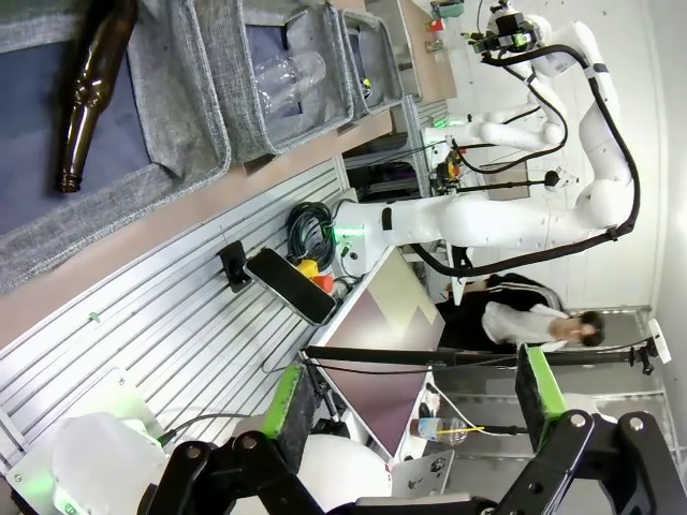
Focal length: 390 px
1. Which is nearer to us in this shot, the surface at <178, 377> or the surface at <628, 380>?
the surface at <178, 377>
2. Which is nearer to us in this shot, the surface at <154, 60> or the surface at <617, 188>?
the surface at <154, 60>
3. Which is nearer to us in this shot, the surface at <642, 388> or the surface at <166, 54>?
the surface at <166, 54>
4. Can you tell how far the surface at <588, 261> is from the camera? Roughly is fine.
around 315 centimeters
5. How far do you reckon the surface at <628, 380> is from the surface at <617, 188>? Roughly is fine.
around 270 centimeters
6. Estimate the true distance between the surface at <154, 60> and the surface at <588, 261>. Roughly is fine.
around 376 centimeters
